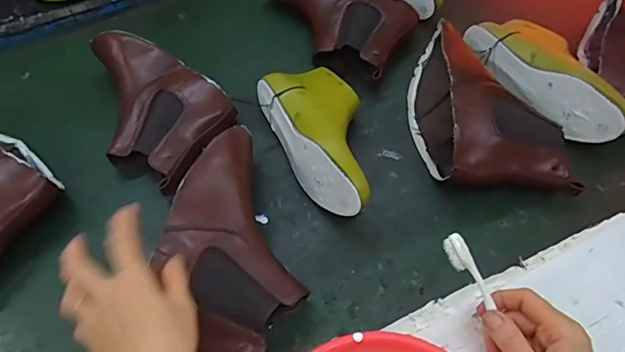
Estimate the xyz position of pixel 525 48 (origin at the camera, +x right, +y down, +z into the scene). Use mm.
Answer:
(292, -175, 657)

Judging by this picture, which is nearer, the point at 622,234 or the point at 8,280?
the point at 622,234

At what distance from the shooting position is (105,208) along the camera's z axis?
24.60 inches

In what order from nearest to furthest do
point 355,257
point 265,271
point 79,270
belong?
point 79,270, point 265,271, point 355,257

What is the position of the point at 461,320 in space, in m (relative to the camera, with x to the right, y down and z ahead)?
(0.144, 0.140, 0.464)

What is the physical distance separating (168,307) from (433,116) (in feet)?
1.43

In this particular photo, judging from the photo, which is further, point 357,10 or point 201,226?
point 357,10

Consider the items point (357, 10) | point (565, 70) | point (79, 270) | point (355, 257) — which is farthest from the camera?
point (357, 10)

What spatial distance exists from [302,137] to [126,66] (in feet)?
1.04

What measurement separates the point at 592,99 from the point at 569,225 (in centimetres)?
15.7

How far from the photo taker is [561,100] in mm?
608

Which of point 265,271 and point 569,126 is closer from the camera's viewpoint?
point 265,271

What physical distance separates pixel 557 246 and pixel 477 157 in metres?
0.13

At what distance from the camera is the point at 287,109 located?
0.62m

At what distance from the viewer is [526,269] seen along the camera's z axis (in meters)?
0.49

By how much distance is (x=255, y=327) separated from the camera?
46.1 centimetres

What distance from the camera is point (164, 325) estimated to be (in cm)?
36.8

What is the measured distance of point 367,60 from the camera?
69.4 cm

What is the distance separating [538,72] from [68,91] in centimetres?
68.0

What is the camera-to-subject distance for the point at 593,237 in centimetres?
50.7

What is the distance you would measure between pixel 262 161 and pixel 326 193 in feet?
0.43

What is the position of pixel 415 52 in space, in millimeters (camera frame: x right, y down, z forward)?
(162, -195, 755)

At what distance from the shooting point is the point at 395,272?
53.3cm
